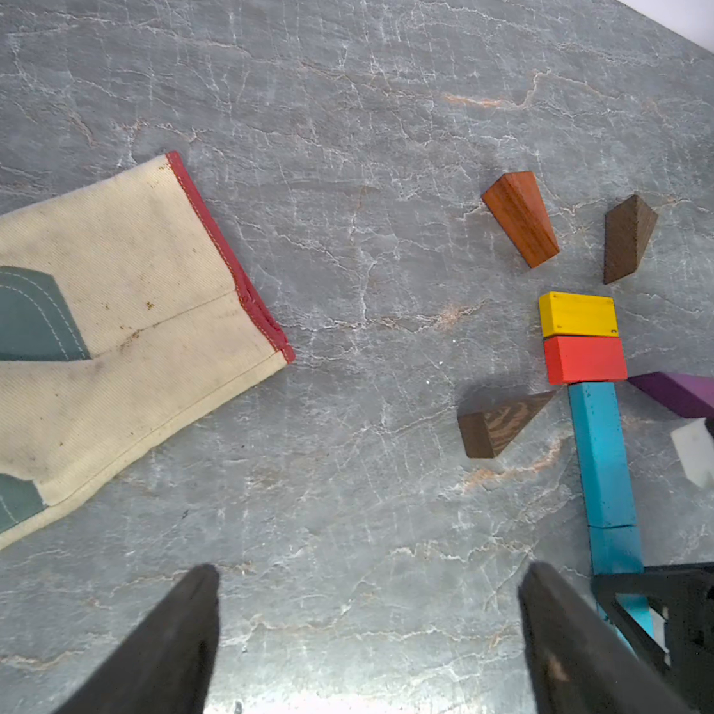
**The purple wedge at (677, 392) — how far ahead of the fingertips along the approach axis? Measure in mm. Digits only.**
209

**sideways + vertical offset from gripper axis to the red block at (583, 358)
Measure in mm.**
right: 156, down: 58

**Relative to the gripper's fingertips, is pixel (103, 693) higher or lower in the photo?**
lower

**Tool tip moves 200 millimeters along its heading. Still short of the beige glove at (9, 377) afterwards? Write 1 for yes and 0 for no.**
0

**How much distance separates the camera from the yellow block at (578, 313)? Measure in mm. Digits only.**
314

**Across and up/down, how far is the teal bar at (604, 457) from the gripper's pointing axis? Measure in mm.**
right: 164, down: 108

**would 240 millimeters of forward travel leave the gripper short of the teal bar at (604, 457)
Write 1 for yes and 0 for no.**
0

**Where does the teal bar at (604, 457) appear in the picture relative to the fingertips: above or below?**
above

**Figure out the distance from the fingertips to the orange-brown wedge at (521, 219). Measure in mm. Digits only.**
276

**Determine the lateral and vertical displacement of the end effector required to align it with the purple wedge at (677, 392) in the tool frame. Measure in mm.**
right: 235, down: 87

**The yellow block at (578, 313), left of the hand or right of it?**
right

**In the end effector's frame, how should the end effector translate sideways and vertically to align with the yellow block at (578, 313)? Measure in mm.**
right: 157, down: 35

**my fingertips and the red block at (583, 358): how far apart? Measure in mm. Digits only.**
265

